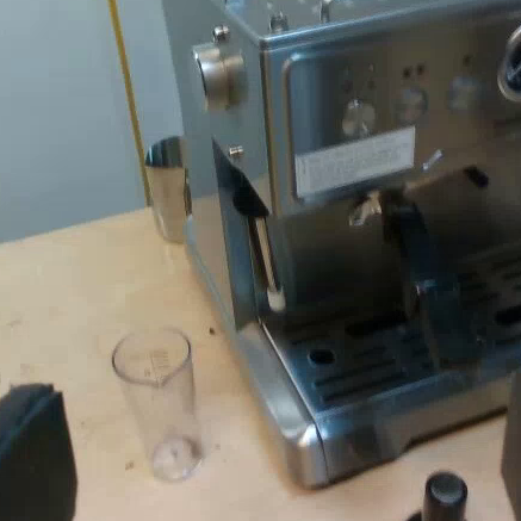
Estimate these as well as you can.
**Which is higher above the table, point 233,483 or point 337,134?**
Point 337,134

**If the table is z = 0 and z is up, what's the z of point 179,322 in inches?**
0 inches

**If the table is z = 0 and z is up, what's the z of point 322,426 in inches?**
2 inches

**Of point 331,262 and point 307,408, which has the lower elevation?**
Point 307,408

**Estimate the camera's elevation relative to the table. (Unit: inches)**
17 inches

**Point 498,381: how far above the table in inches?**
2 inches

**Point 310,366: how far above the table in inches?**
2 inches

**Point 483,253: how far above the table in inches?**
2 inches

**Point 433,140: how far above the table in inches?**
10 inches

